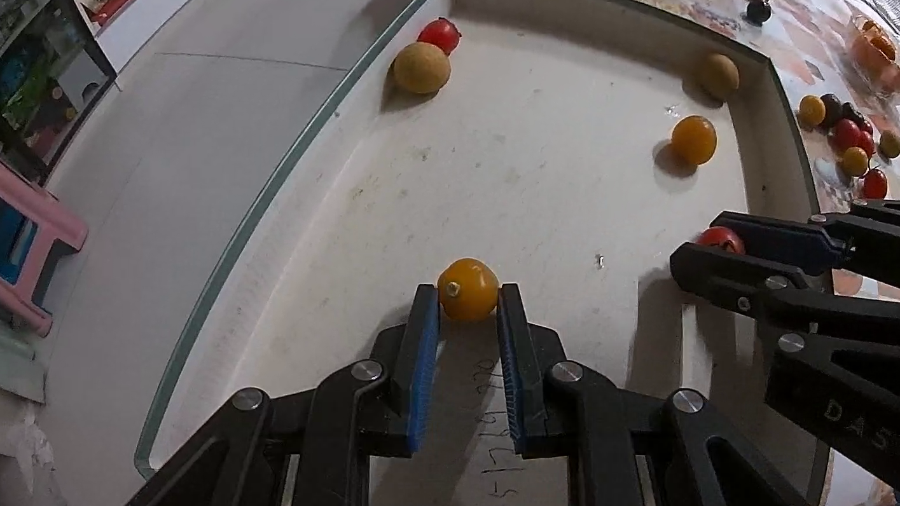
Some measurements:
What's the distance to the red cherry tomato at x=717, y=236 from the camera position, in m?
About 0.126 metres.
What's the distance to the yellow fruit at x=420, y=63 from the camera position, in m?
About 0.172 metres.
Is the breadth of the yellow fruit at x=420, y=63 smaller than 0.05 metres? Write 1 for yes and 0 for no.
1
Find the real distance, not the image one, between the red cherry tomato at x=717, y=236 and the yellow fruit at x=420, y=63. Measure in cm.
roughly 14.6 centimetres
